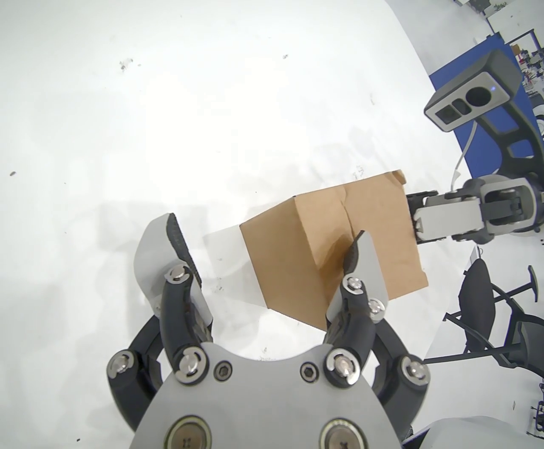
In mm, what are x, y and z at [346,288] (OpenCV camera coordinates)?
(35, 25, 87)

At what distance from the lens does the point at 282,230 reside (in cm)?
12.4

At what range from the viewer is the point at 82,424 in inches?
4.28

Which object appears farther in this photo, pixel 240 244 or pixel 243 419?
pixel 240 244

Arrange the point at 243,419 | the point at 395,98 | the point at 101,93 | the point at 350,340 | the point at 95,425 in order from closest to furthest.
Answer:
the point at 243,419
the point at 350,340
the point at 95,425
the point at 101,93
the point at 395,98

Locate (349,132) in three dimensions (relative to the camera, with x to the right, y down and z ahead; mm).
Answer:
(113, -128, 265)

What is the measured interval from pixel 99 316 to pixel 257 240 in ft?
0.374

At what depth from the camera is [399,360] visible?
0.232 ft

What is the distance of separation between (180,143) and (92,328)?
143 millimetres

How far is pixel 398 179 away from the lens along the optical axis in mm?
137

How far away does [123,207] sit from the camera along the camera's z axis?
5.41 inches

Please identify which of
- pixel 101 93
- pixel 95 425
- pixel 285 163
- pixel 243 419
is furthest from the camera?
pixel 285 163

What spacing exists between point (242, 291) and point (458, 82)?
0.248 m

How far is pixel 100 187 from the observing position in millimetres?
133

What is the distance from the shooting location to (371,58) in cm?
32.3

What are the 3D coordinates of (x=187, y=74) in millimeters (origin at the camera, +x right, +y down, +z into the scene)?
(-68, -136, 172)

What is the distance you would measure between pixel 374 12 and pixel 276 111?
0.393m

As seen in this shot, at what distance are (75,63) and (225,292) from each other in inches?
8.05

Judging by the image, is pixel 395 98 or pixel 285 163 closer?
pixel 285 163

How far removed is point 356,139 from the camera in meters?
0.270

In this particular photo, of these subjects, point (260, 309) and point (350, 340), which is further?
point (260, 309)

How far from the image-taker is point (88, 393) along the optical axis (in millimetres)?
114

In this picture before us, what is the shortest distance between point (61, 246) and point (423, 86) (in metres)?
0.635
